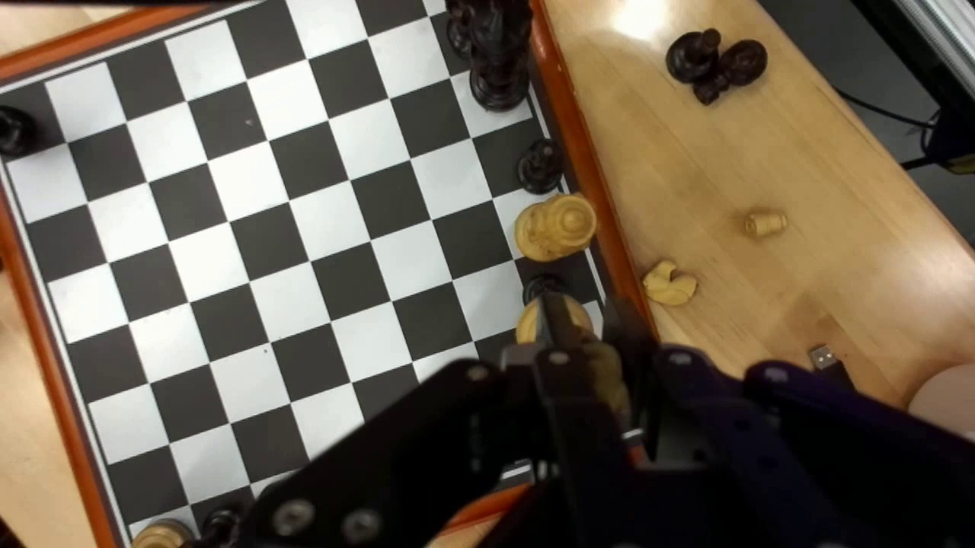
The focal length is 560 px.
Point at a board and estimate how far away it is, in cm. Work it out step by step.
Position in the image: (335, 221)
Opposite edges: (32, 324), (571, 141)
Apparent size = sqrt((571 - 32)^2 + (324 - 141)^2) = 569 px
True size: about 35.2 cm
Distance = focal length * true size / apparent size = 560 * 35.2 / 569 = 34.6 cm
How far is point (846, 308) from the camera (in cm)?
36.2
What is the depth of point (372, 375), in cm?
34.4
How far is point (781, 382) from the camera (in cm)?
11.5
